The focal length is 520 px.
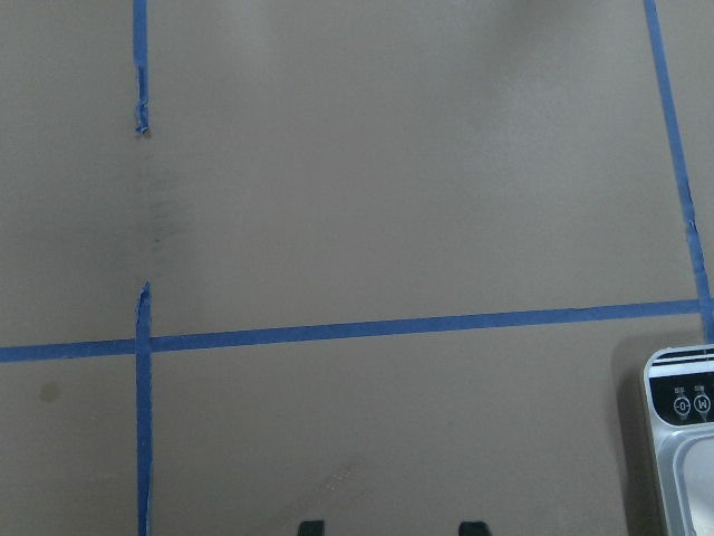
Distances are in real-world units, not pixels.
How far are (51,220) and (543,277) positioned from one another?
1.142 ft

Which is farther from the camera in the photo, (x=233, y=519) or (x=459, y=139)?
(x=459, y=139)

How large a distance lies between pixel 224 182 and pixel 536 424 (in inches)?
10.89

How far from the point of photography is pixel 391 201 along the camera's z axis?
0.377m

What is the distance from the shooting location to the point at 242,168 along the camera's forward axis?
37.2 centimetres

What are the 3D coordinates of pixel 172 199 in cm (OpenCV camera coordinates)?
(-13.0, -5.0, 36.5)

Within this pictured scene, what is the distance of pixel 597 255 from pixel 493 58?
0.553 feet

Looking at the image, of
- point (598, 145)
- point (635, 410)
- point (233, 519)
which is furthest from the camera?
point (598, 145)

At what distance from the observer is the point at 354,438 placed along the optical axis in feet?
1.150

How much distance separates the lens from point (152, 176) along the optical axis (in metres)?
0.366

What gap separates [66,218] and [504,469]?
0.347 meters

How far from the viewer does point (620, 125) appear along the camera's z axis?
398mm

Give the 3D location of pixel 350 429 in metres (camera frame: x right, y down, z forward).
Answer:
(-0.005, 0.107, 0.351)

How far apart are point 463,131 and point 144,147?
0.762ft

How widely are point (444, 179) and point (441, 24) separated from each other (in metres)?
0.124

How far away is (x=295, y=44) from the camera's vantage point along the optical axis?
0.389m

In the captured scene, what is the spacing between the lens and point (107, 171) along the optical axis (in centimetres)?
36.4

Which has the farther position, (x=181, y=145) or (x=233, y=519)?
(x=181, y=145)

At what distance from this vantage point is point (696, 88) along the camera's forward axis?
40.7cm

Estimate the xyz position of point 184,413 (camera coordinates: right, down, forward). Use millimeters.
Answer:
(-115, 95, 344)

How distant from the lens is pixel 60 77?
0.371 m

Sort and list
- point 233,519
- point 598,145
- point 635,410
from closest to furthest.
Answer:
point 233,519, point 635,410, point 598,145
